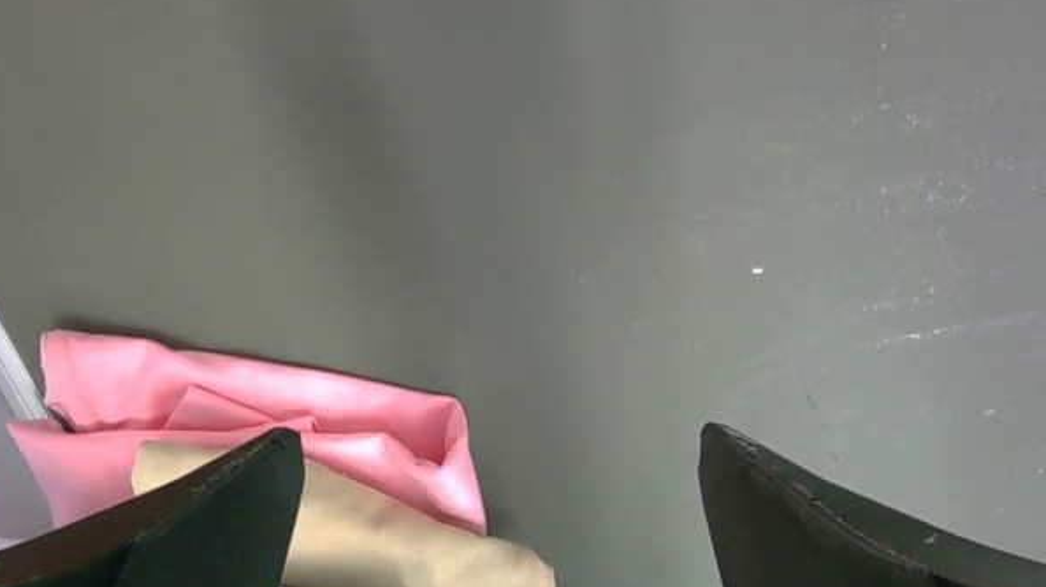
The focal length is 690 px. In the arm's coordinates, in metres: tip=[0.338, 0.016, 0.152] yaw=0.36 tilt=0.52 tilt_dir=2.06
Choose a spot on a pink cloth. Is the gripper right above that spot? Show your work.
Pink cloth: pixel (125, 392)
Where the gripper would land: (525, 284)
Offset right in the image ≈ -0.170 m
Offset up in the image ≈ -0.046 m
Image right, in the arm's axes = (cos(yaw), sin(yaw)) = (cos(0.36), sin(0.36)) = (0.936, 0.352)
Image up, in the arm's axes = (-sin(yaw), cos(yaw)) = (-0.352, 0.936)
Move = offset right × image right + offset up × image up = -0.170 × (0.936, 0.352) + (-0.046) × (-0.352, 0.936) = (-0.143, -0.103) m
New position = tip + move = (0.338, 0.016) + (-0.143, -0.103) = (0.195, -0.087) m
Distance to move = √((-0.143)² + (-0.103)²) = 0.176 m
Lined up (within 0.02 m)? 0.176 ≥ 0.02, so no
